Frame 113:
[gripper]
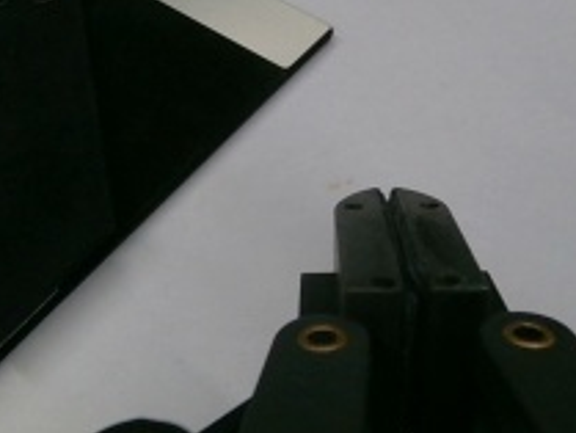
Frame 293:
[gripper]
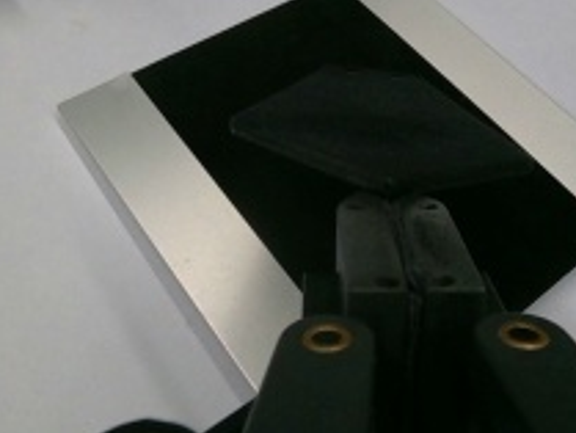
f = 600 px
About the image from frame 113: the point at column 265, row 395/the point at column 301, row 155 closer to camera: The point at column 265, row 395.
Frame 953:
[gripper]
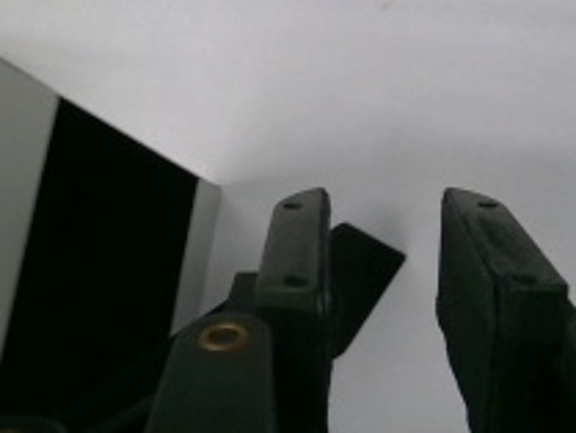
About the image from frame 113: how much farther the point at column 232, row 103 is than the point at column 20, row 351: 4 cm.
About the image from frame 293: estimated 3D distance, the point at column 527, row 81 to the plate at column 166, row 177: 15 cm.
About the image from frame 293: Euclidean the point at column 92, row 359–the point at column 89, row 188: 6 cm.
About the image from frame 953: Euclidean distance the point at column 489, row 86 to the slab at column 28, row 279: 18 cm.
